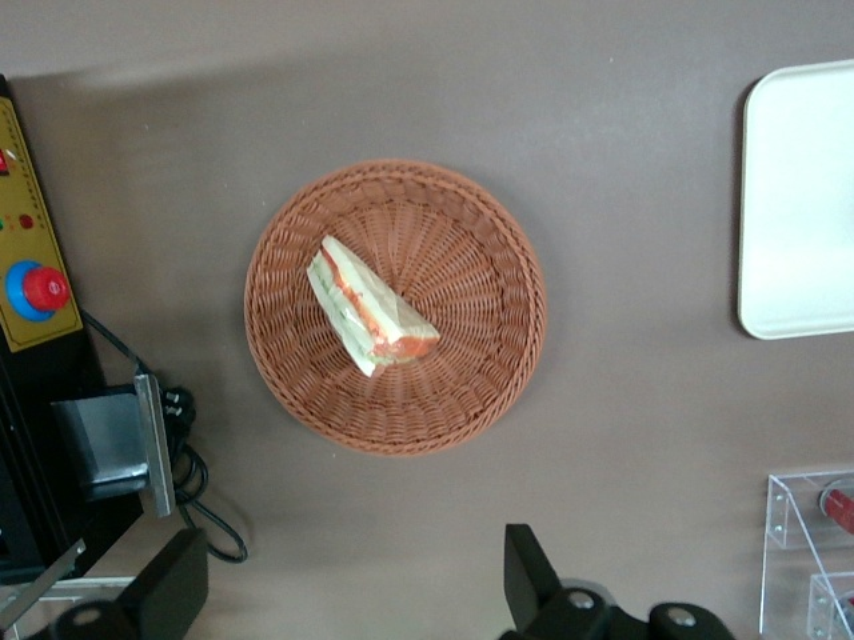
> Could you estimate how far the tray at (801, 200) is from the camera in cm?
51.9
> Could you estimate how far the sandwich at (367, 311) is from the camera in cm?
44.9
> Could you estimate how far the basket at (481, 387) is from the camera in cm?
54.4
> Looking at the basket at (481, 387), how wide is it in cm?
29.1
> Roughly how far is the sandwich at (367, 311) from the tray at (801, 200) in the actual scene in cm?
44.9
